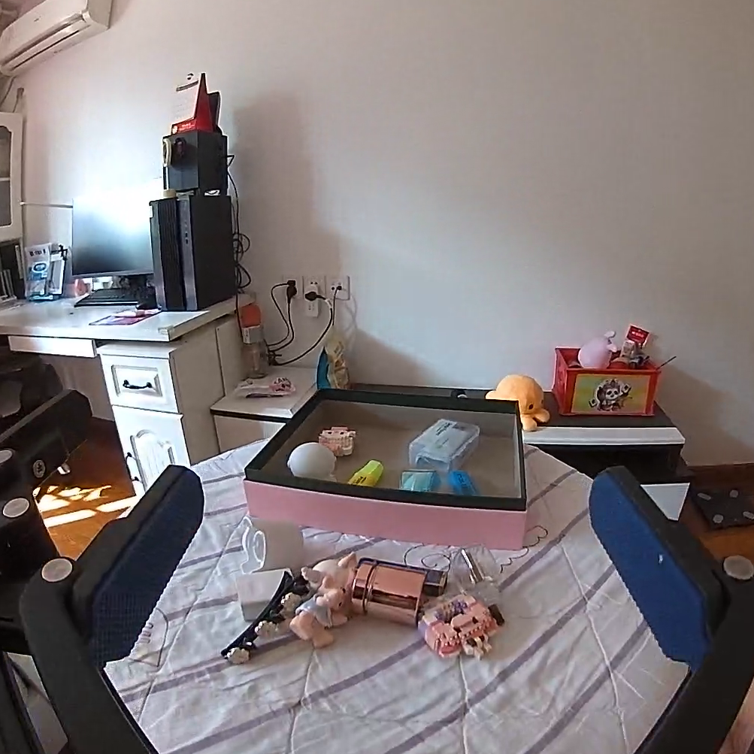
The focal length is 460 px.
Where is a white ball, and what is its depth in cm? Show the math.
Position in the image: (311, 461)
Edge pixels: (288, 460), (335, 460)
Size in the image = 335 − 288 = 47 px
True size ≈ 4.9 cm
Distance from the camera = focal length × true size / size in the image = 460 × 4.9 / 47 = 48.0 cm
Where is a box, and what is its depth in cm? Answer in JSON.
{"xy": [582, 389], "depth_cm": 136.0}
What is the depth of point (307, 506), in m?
0.43
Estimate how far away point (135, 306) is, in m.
1.48
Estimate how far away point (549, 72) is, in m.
1.33
